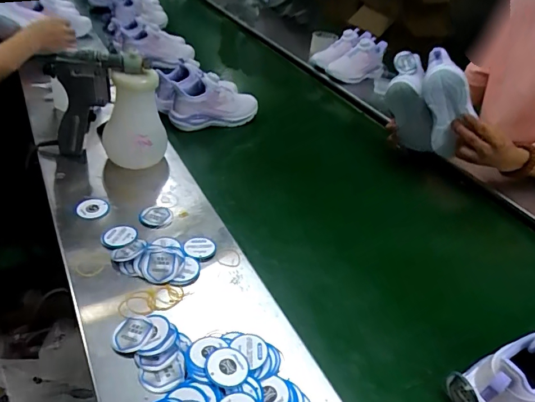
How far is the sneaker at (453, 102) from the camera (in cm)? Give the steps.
Edge pixels: (435, 47), (454, 154)
True size across the line of sight ≈ 20.7 cm
Size in the image = √((454 − 435)² + (154 − 47)²) = 109 px
Focal length ≈ 410 px
Depth = focal length × true size / size in the image = 410 × 20.7 / 109 = 77.9 cm
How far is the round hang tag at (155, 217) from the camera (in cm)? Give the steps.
Edge pixels: (138, 217), (172, 217)
True size across the line of sight ≈ 5.3 cm
Size in the image = 172 − 138 = 34 px
Depth = focal length × true size / size in the image = 410 × 5.3 / 34 = 63.9 cm
